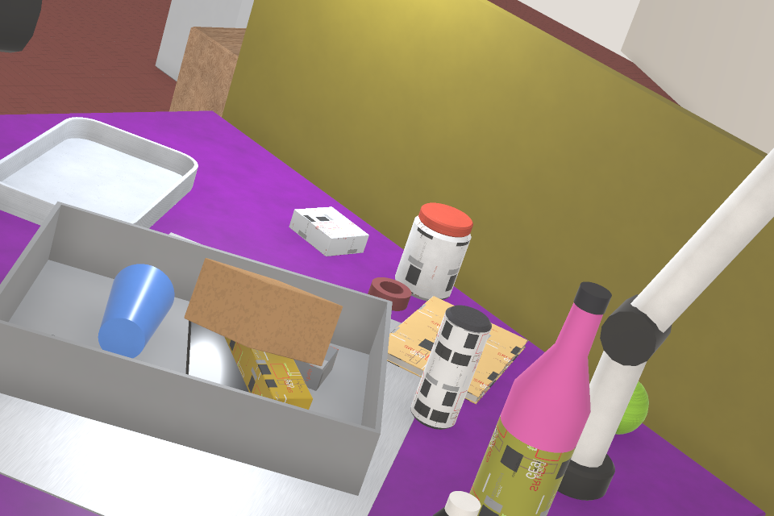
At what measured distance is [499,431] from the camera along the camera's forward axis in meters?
1.34

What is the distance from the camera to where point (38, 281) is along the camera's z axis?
5.276ft

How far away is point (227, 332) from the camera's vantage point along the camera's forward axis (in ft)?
4.78

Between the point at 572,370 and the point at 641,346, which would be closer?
the point at 572,370

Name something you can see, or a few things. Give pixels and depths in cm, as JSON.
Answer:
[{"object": "box", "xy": [328, 231], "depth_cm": 191.9}, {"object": "can", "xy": [451, 367], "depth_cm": 155.4}]

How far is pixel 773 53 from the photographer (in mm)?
5463

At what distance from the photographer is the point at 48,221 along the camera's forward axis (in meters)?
1.59

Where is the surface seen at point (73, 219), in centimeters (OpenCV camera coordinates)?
(-35.7, -4.4, 164.0)

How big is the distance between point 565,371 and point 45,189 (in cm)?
82.2

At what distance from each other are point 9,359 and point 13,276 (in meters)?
0.11

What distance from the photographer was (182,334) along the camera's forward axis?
1.60m

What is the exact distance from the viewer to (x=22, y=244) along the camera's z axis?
168.6cm

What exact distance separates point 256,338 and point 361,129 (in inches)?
28.37

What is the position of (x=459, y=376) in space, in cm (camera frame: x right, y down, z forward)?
(7.8, 12.9, 156.0)

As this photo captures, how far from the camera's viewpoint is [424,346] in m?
1.74

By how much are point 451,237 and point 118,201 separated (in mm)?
434

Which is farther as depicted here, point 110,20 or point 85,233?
point 110,20

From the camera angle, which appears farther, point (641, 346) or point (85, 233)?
point (85, 233)
